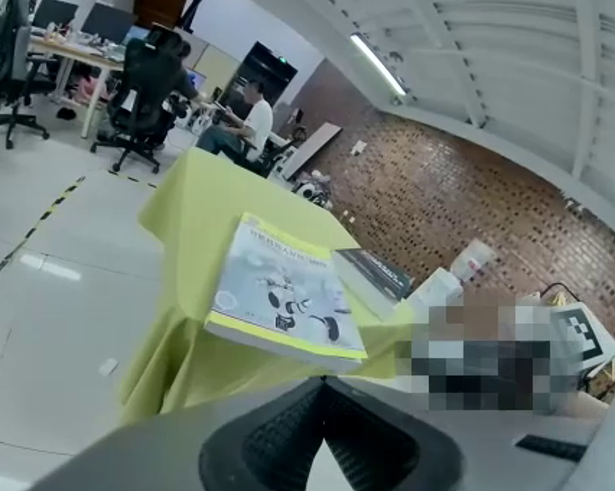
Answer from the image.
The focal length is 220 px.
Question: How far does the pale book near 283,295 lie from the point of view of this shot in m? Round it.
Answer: 0.3 meters.

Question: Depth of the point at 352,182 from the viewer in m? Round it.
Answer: 4.0 meters.

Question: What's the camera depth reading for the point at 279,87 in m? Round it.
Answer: 7.3 meters.

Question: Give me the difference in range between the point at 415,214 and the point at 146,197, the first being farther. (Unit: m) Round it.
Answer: 1.4 meters.

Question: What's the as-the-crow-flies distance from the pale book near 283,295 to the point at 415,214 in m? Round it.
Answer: 3.1 meters.

